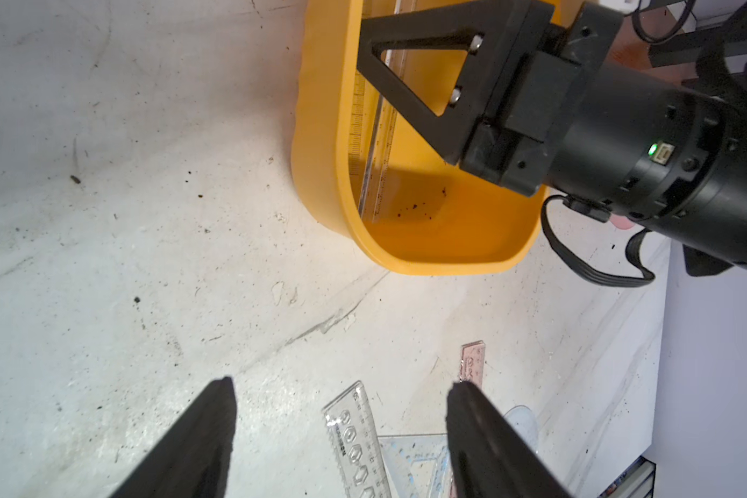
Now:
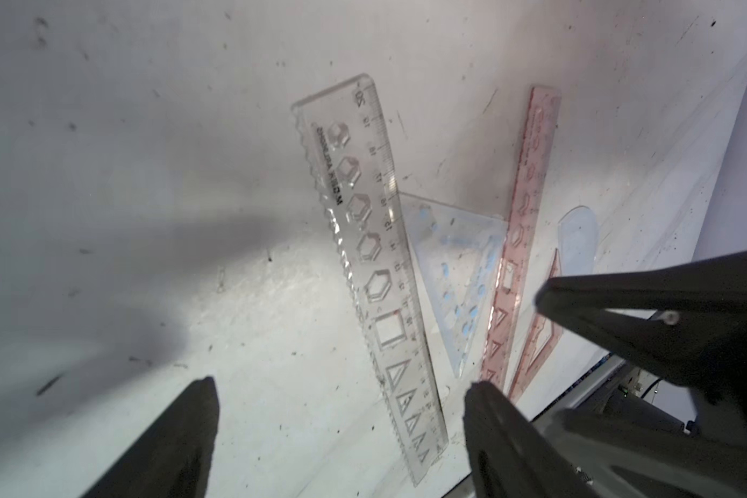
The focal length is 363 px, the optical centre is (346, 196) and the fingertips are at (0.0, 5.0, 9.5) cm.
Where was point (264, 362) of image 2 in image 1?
out of view
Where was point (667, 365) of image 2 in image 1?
out of view
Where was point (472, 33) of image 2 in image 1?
[419, 335]
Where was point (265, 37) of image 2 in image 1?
[311, 383]
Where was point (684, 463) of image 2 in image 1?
out of view
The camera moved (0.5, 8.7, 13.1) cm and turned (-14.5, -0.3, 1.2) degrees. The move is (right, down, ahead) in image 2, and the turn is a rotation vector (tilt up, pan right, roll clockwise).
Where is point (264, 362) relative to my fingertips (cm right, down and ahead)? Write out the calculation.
Same point in image 1: out of view, so can't triangulate
Estimated depth ≈ 12.5 cm
Right of the camera ≈ -2.8 cm
Down from the camera ≈ 5.4 cm
From the fingertips = (right, down, depth) - fingertips = (-2.8, 5.4, 12.5) - (0.0, 5.0, 9.5) = (-2.8, 0.4, 3.0) cm
Is that point where the fingertips would close? no
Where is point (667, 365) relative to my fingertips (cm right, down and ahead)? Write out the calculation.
Same point in image 1: out of view, so can't triangulate
Estimated depth ≈ 14.3 cm
Right of the camera ≈ 12.7 cm
Down from the camera ≈ 6.3 cm
From the fingertips = (right, down, depth) - fingertips = (12.7, 6.3, 14.3) - (0.0, 5.0, 9.5) = (12.7, 1.3, 4.8) cm
Is that point where the fingertips would close? no
